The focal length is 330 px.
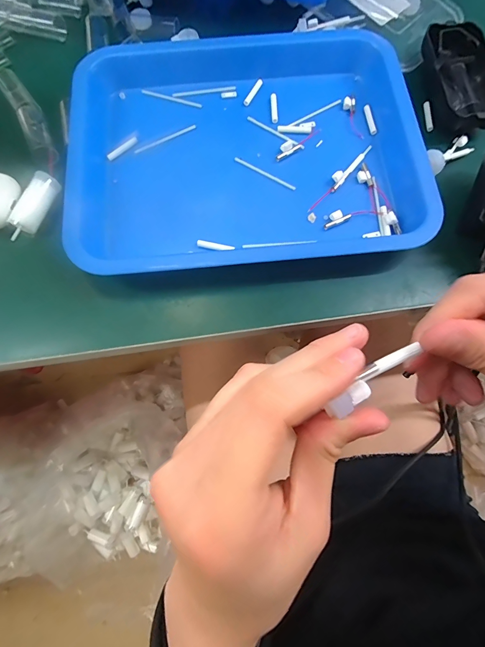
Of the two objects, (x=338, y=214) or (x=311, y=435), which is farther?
(x=338, y=214)

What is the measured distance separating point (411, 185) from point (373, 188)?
30mm

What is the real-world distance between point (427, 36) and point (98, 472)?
79.7 cm

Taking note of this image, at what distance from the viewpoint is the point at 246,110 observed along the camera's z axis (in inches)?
12.15

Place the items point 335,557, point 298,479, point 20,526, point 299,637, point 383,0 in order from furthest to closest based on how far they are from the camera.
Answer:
point 20,526 > point 383,0 > point 335,557 > point 299,637 > point 298,479

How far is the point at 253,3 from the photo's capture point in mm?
348

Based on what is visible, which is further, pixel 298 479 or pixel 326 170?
pixel 326 170

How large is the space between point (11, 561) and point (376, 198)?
880 mm

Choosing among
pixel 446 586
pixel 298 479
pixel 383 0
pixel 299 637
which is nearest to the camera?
pixel 298 479

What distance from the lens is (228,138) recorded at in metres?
0.301

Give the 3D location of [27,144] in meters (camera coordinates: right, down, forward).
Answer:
(-0.188, -0.156, 0.290)

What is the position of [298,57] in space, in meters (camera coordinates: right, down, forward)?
(0.052, -0.243, 0.304)

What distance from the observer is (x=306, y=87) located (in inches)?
12.69

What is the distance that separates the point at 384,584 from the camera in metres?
0.280

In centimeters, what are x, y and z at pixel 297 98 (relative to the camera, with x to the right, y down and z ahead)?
(5.4, -22.3, 33.0)

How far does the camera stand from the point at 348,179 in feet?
0.939

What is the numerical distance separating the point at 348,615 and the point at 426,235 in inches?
11.74

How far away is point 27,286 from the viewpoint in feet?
0.902

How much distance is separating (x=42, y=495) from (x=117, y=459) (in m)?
0.145

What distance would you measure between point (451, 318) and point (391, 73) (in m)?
0.271

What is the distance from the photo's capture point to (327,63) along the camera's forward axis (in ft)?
1.006

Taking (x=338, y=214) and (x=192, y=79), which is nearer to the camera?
(x=338, y=214)

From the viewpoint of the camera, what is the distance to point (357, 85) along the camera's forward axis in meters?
0.315
